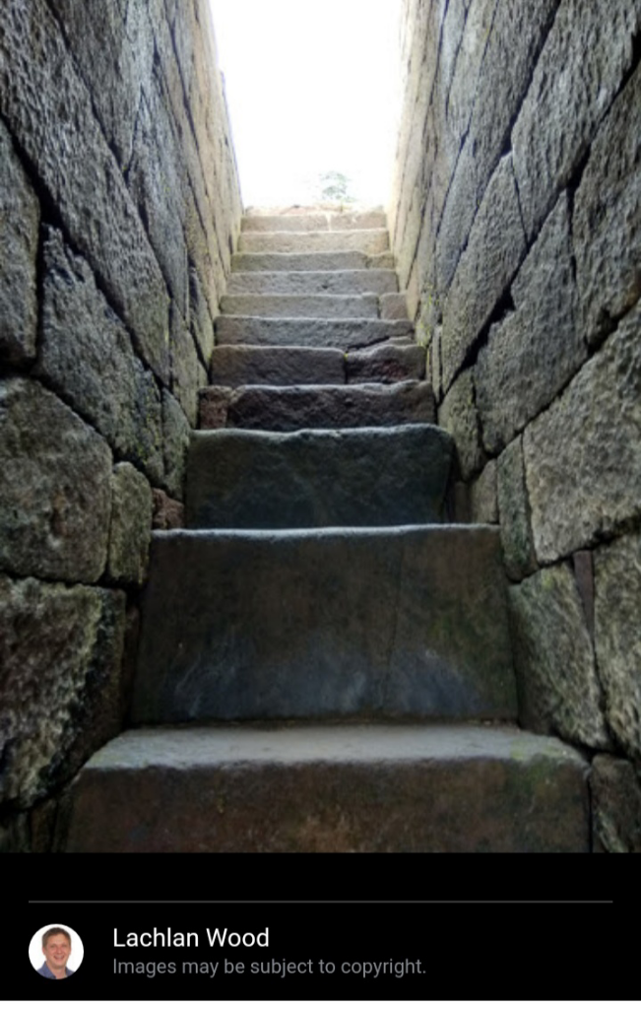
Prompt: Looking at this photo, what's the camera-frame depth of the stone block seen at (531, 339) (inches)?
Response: ~50.6in

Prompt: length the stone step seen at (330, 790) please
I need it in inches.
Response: ~32.8in

